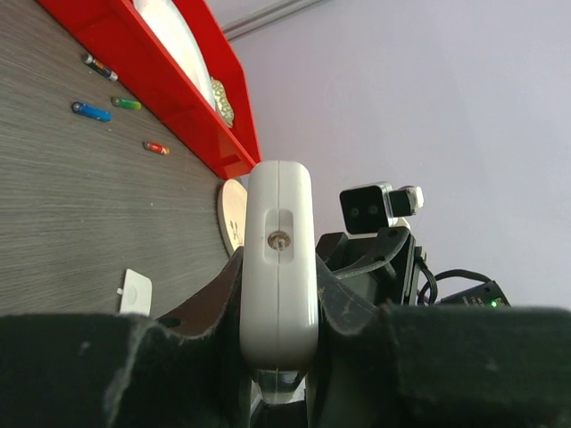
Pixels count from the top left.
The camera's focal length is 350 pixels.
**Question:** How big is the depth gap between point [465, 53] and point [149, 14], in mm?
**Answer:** by 234 mm

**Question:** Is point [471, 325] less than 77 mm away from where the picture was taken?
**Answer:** Yep

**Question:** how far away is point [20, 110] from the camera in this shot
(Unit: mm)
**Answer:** Close to 267 mm.

